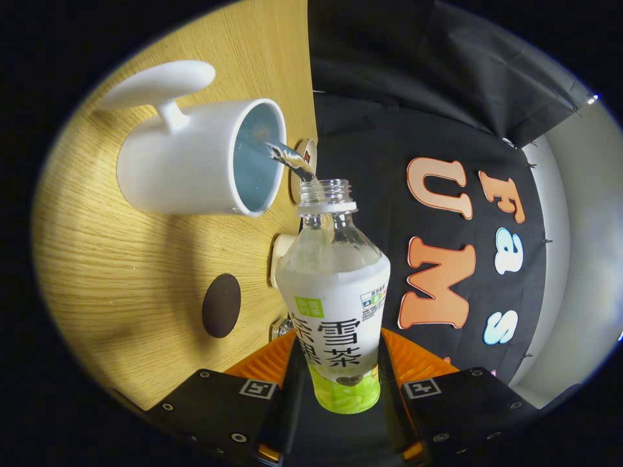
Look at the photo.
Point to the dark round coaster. [221, 305]
